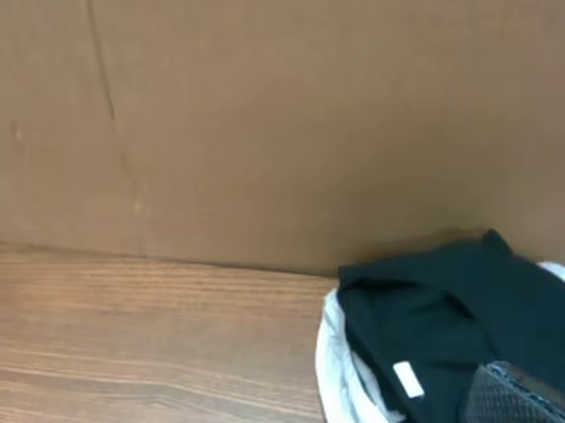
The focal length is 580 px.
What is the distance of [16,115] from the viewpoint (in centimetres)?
49.0

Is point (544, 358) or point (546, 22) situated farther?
point (544, 358)

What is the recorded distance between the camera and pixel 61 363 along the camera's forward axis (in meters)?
0.604

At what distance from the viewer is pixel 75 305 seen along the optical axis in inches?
25.53

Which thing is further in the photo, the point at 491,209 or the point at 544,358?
the point at 491,209

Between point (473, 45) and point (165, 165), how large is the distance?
0.932 feet

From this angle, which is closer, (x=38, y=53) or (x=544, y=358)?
(x=38, y=53)

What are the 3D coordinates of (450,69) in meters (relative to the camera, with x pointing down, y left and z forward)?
(-0.104, -0.121, 0.437)

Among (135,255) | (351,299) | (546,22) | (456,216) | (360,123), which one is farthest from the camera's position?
(135,255)

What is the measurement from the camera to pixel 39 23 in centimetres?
40.4

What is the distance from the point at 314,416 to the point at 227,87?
34.1 cm

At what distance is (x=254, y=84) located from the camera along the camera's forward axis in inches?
17.77

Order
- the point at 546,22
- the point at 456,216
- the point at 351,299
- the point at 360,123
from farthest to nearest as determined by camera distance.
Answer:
1. the point at 456,216
2. the point at 351,299
3. the point at 360,123
4. the point at 546,22

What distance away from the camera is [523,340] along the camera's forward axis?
0.503m

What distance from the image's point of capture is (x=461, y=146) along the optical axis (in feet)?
1.659

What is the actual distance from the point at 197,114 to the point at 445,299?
0.264 m

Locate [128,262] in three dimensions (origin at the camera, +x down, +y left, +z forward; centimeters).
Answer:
(6.3, 19.0, 69.0)

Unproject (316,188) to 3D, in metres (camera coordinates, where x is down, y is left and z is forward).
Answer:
(-0.023, -0.030, 0.563)

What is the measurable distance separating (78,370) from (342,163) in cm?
35.3

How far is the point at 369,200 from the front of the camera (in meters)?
0.575

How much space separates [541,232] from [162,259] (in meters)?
0.410

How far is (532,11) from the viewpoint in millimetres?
394

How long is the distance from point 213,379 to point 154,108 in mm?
296
